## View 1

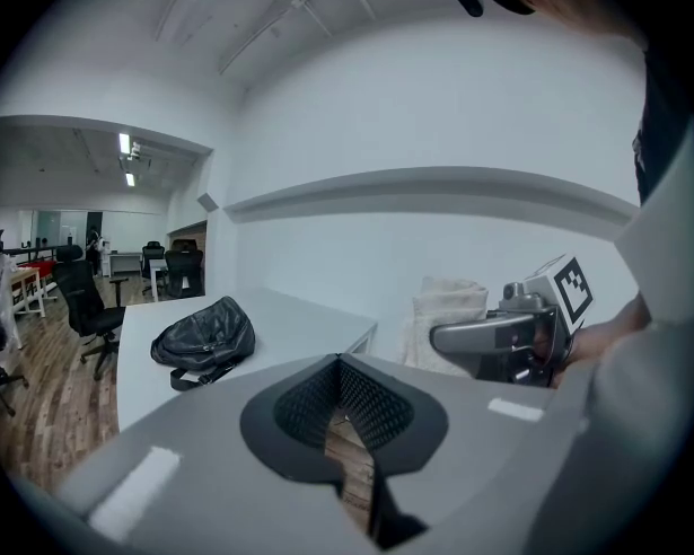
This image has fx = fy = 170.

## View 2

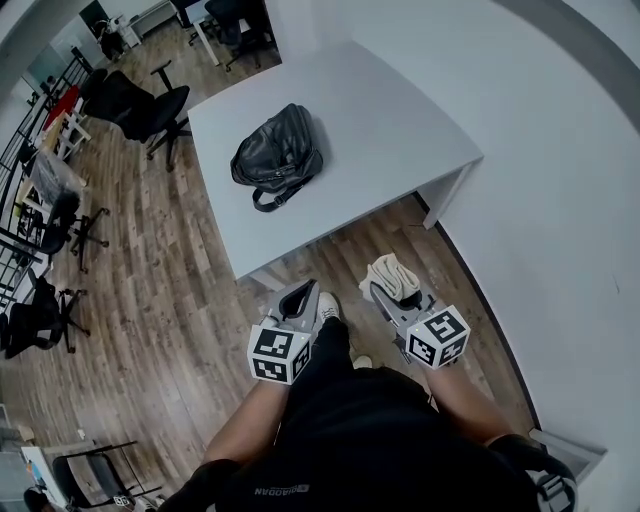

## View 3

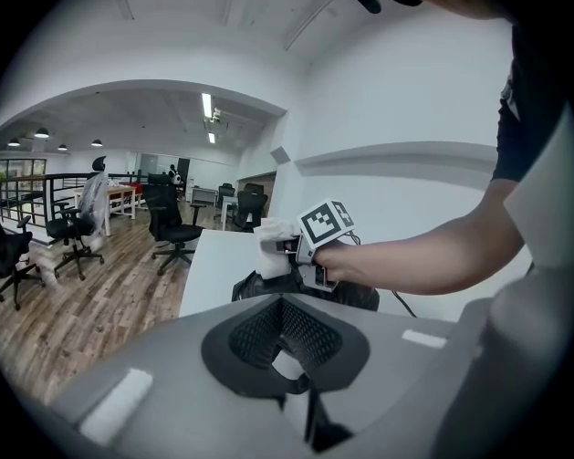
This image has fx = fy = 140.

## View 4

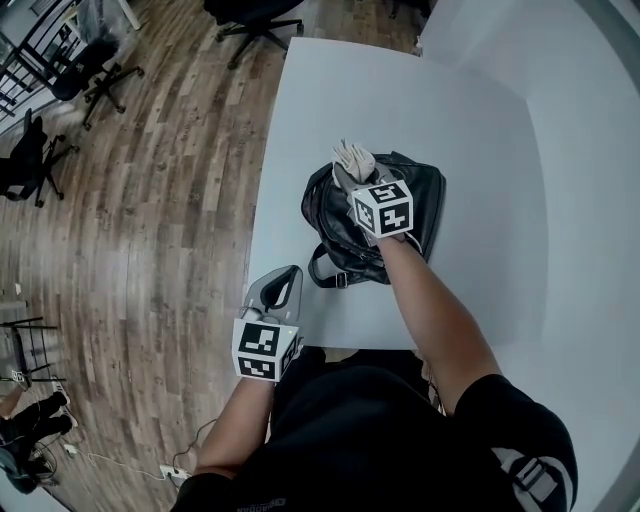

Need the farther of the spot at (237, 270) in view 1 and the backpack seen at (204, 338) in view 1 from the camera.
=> Between the spot at (237, 270) in view 1 and the backpack seen at (204, 338) in view 1, the object deeper in the scene is the spot at (237, 270) in view 1.
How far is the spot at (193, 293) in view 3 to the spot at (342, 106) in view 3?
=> The spot at (193, 293) in view 3 and the spot at (342, 106) in view 3 are 61.3 inches apart.
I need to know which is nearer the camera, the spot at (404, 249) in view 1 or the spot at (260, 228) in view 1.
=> Between the spot at (404, 249) in view 1 and the spot at (260, 228) in view 1, the one that comes first in depth is the spot at (404, 249) in view 1.
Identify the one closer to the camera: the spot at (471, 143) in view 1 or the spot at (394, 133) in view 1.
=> When the spot at (471, 143) in view 1 and the spot at (394, 133) in view 1 are compared by distance to the camera, the closer is the spot at (471, 143) in view 1.
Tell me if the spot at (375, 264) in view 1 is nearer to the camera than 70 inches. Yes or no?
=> Yes
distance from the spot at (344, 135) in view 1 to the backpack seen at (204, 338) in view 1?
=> The real-world distance between the spot at (344, 135) in view 1 and the backpack seen at (204, 338) in view 1 is approximately 43.6 inches.
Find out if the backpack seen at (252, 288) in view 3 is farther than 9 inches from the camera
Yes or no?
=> Yes
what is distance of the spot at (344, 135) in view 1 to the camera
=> The z-distance from the camera to the spot at (344, 135) in view 1 is 29.8 inches.
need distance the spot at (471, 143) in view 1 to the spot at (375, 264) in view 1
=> The 3D distance between the spot at (471, 143) in view 1 and the spot at (375, 264) in view 1 comes to 28.5 inches.
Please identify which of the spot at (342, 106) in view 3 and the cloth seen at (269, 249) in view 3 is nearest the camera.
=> When the spot at (342, 106) in view 3 and the cloth seen at (269, 249) in view 3 are compared by distance to the camera, the closer is the cloth seen at (269, 249) in view 3.
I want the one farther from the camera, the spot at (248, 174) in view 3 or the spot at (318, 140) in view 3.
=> Checking the spot at (248, 174) in view 3 against the spot at (318, 140) in view 3, the farther from the camera turns out to be the spot at (248, 174) in view 3.
